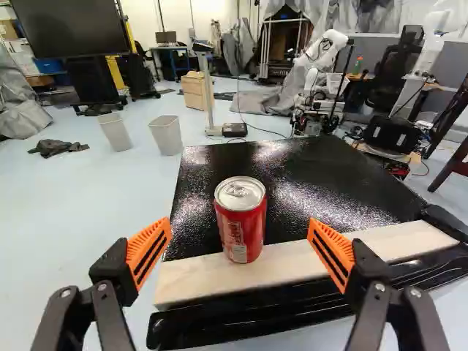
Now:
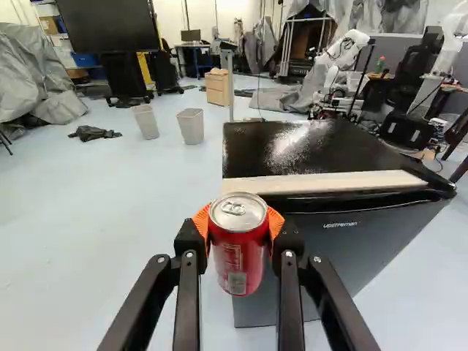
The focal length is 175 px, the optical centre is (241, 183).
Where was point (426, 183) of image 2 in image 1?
[456, 241]
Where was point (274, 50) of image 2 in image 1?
[253, 51]
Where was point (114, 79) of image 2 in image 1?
[80, 86]
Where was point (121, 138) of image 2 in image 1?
[88, 151]
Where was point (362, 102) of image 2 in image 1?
[343, 104]
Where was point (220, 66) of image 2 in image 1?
[198, 69]
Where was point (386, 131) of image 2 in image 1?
[371, 135]
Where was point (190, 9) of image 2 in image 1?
[164, 11]
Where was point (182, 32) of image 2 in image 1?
[157, 34]
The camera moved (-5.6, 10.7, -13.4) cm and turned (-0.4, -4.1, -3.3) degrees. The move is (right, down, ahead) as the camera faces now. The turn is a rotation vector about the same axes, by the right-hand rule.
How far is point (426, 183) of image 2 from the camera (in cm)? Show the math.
Match in image 1: (456, 241)
Lens distortion: too large to triangulate
Estimated depth ≈ 36.1 cm
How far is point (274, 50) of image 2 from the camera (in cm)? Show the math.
Match in image 1: (253, 51)
Lens distortion: small
With the camera's turn undone = (253, 51) rotated by (0.4, 4.1, 3.3) degrees = (274, 49)
Parallax in y = 49 - 50 = -1 px, too small to triangulate
Estimated depth ≈ 692.8 cm
